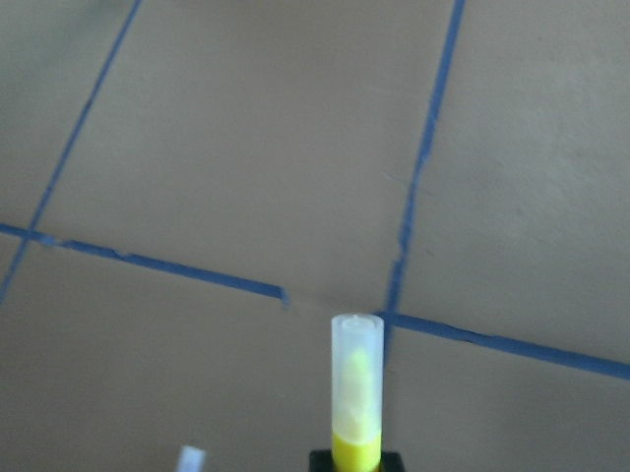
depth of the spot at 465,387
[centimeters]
It's roughly 31.5 centimeters from the lens.
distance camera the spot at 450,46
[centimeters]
The depth is 42.3 centimeters.
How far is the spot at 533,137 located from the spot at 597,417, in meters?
I get 0.211 meters.
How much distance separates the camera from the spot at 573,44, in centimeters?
Around 38.7 centimeters.
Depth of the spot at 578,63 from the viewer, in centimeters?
I'd say 37.9 centimeters.
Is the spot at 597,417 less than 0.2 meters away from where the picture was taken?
nope
